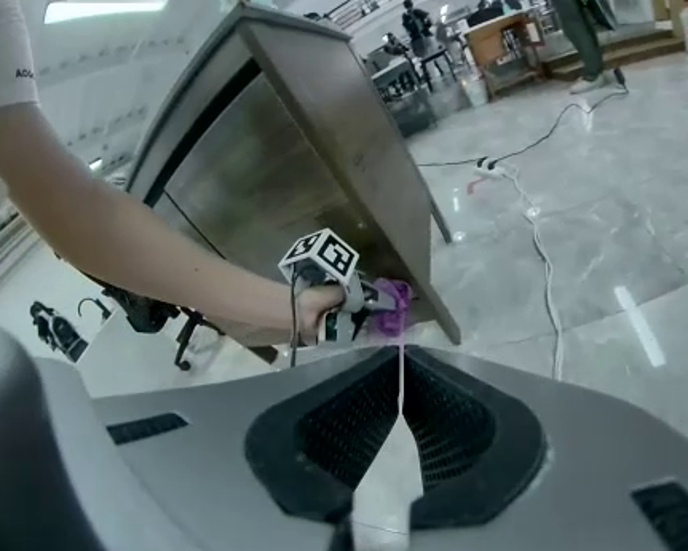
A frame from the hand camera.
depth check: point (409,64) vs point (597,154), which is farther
Point (409,64)
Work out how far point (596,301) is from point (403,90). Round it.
281 cm
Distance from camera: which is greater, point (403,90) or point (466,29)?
Point (403,90)
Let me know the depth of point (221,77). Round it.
26 cm
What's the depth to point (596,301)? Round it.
37 cm
